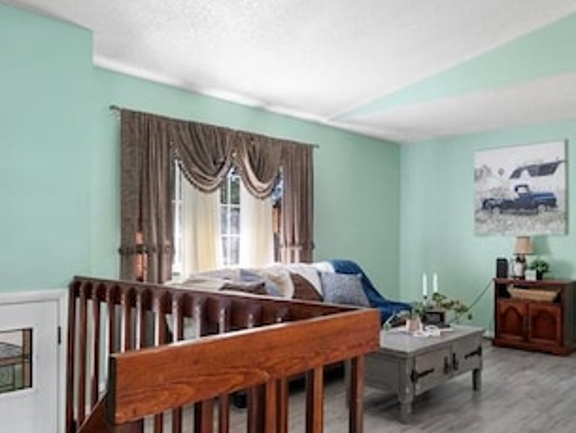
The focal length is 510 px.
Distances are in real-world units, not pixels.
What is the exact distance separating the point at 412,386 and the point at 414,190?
4.01m

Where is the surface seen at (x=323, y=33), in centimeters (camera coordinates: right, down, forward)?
(28, -134, 380)

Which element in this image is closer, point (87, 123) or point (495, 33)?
point (87, 123)

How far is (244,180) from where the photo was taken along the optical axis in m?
5.04

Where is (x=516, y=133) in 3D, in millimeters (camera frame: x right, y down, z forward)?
(2778, -999, 6033)

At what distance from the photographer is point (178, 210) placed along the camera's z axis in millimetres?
4590

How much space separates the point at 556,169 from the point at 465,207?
46.3 inches

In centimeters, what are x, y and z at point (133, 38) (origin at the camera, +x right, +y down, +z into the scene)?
(-104, -121, 361)

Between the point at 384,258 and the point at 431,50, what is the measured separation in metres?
3.13

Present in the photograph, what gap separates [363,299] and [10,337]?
10.5ft

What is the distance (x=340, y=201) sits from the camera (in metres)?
6.21

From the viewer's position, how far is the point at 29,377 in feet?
9.30

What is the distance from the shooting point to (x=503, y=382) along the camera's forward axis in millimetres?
4212

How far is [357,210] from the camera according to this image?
6434mm

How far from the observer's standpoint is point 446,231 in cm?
663

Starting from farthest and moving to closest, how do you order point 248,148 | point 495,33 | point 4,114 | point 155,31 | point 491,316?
point 491,316 > point 248,148 > point 495,33 > point 155,31 > point 4,114

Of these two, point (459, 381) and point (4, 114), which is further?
point (459, 381)

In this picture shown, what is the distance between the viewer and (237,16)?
342 centimetres

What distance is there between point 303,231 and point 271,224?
387 millimetres

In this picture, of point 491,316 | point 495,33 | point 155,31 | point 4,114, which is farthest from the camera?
point 491,316

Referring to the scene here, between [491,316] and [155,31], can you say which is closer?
[155,31]

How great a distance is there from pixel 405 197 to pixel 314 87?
276cm

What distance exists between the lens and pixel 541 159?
580 centimetres
